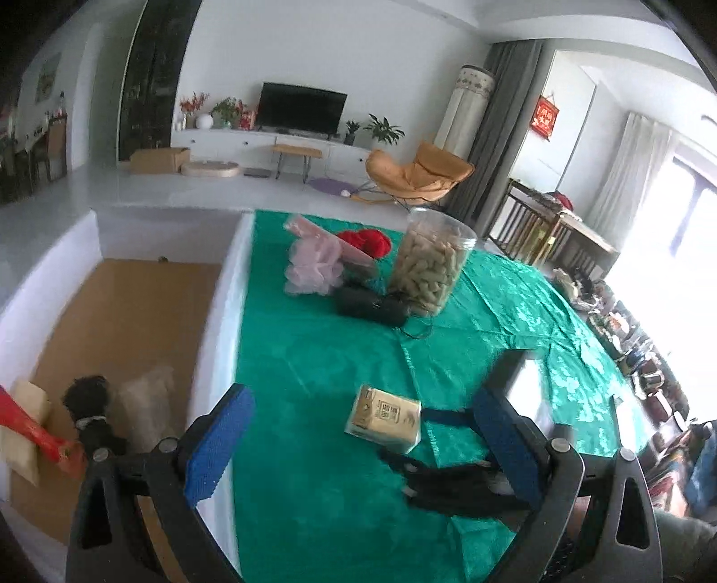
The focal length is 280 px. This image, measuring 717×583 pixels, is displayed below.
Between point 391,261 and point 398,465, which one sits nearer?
point 398,465

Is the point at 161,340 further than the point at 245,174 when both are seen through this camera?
No

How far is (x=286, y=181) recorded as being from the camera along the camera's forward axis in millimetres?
2315

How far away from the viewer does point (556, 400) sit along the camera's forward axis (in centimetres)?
35.9

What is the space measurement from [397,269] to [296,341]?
0.623ft

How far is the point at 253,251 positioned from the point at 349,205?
185.9 cm

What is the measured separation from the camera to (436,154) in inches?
83.56

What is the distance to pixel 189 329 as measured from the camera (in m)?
0.290

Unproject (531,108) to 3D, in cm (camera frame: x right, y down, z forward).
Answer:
(148.9, -163.4, 168.1)

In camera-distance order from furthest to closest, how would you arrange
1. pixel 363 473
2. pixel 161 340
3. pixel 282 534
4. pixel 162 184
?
pixel 162 184 → pixel 161 340 → pixel 363 473 → pixel 282 534

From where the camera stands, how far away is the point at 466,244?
0.385 m

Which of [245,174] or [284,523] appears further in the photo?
[245,174]

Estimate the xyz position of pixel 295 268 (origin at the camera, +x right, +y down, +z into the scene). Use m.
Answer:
(-0.086, -0.031, 0.370)

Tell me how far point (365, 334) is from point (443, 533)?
0.273 m

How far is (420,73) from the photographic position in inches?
83.35

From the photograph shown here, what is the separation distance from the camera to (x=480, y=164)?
2316 mm

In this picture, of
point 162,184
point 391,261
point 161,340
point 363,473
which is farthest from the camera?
point 162,184

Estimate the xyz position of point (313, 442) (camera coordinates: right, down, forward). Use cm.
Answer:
(-4.4, 14.7, 24.0)

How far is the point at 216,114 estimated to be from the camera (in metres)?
2.075

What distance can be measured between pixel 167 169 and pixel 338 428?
275.0cm

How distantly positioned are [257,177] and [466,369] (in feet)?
8.039

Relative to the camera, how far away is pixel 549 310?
605mm

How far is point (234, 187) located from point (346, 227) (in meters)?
1.822
